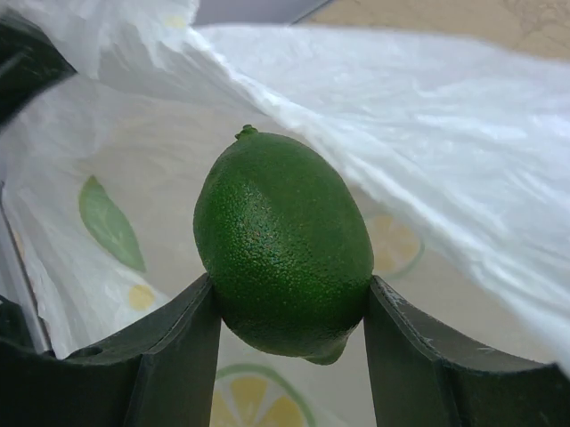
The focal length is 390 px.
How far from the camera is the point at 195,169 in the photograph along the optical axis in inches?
15.75

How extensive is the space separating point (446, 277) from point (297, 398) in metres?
0.147

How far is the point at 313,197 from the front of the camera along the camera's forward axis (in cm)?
12.2

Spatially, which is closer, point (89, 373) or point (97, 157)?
point (89, 373)

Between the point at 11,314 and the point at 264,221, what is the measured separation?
0.361m

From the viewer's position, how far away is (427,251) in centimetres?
31.4

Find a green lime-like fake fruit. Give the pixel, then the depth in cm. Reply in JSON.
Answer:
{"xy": [283, 242], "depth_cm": 11.5}

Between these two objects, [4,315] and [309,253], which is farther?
[4,315]

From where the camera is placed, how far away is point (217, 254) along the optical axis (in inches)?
4.77

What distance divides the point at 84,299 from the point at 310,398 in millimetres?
224

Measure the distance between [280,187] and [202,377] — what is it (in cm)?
5.9

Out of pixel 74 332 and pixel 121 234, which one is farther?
pixel 121 234

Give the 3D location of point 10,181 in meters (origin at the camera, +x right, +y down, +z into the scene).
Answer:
(-0.325, -0.037, 0.467)

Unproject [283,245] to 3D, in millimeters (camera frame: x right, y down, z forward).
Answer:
(0, 9, 115)

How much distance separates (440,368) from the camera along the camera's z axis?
67mm

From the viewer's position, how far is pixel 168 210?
39.2 cm

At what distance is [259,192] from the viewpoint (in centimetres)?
11.9

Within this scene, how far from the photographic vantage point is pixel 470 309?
28.4 cm
